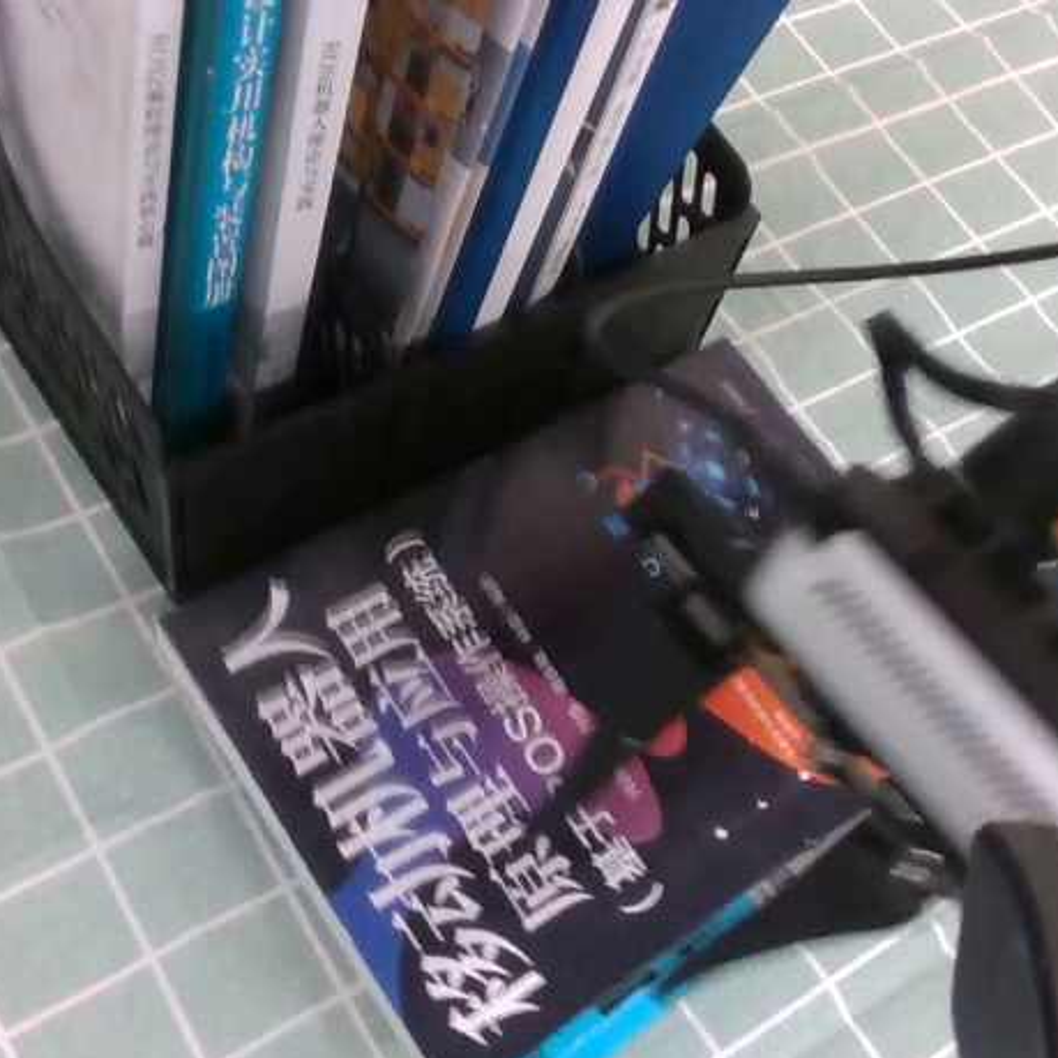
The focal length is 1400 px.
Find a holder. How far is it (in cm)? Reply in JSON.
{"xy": [418, 413], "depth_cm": 47.4}
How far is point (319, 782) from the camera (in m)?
0.436
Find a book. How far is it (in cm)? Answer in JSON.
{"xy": [397, 685], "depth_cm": 45.7}
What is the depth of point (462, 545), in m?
0.491
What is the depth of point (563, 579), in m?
0.489
